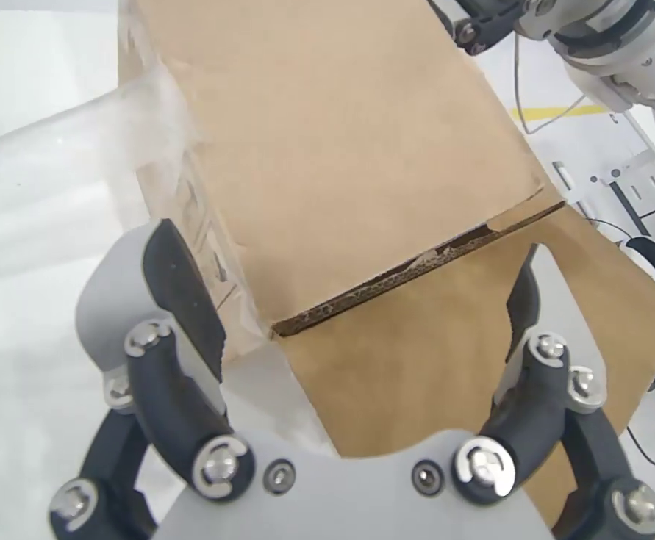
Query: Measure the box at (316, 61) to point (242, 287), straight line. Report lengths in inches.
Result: 4.3
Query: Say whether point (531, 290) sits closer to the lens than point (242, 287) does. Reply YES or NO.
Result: YES.
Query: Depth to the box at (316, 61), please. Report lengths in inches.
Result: 6.1
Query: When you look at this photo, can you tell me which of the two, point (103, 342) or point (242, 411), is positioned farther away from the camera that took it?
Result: point (242, 411)
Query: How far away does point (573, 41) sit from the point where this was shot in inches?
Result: 7.0
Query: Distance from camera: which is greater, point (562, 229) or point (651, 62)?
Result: point (562, 229)
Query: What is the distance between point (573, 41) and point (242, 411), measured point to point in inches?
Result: 13.3
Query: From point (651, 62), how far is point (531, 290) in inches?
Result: 8.0
